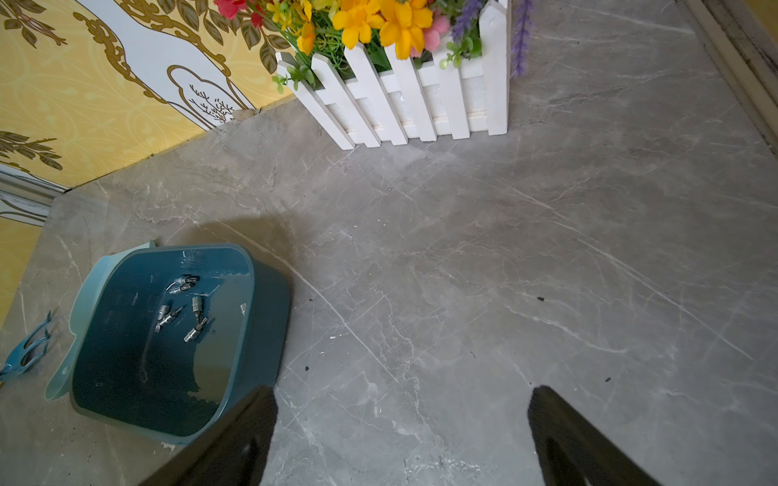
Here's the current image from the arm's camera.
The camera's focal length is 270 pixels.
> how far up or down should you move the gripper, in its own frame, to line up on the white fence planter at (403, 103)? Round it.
Up by 8 centimeters.
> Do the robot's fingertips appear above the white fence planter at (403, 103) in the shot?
No.
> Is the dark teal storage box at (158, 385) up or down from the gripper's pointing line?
Down.
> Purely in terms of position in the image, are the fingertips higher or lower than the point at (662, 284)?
Lower.
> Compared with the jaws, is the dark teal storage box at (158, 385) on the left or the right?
Left.
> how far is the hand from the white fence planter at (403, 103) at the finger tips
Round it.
26 centimeters.
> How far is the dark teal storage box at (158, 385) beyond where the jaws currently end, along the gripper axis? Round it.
16 centimeters.
